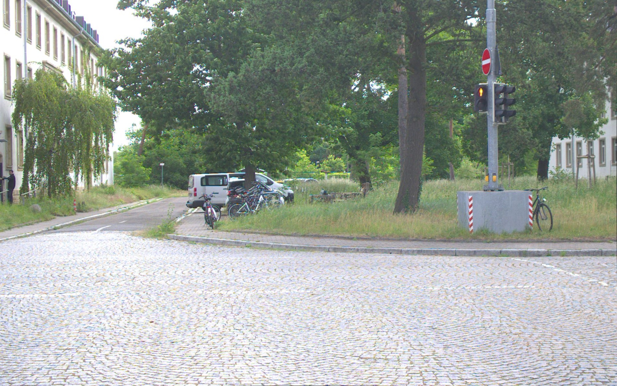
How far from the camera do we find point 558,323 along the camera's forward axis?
37.1ft

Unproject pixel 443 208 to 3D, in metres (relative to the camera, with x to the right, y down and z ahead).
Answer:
(3.99, 0.58, 32.03)

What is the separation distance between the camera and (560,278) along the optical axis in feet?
51.9

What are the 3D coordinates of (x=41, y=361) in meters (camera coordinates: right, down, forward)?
(-2.21, 1.43, 9.16)

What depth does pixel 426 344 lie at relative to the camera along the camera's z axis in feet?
32.5

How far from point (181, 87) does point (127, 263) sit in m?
25.3

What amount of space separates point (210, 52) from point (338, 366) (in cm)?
3356

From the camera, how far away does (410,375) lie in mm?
8378

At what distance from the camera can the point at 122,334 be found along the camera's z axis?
10506 millimetres

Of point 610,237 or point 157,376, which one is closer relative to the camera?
point 157,376

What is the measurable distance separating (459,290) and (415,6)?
54.0 ft

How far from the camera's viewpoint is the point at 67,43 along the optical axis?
7018cm

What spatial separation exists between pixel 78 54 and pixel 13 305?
63.6 metres

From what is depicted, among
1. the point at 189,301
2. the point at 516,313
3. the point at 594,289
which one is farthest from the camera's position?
the point at 594,289

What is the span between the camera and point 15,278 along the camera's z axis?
54.9 feet

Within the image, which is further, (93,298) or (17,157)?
(17,157)

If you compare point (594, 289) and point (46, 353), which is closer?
point (46, 353)

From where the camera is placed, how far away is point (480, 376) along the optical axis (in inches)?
328

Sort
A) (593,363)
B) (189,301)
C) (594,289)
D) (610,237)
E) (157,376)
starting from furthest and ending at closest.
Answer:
1. (610,237)
2. (594,289)
3. (189,301)
4. (593,363)
5. (157,376)

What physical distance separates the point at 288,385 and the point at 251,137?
1421 inches

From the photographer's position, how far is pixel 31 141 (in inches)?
2297

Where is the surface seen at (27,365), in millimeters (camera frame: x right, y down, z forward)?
(-2267, 1426, 8941)

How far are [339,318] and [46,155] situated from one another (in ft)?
146
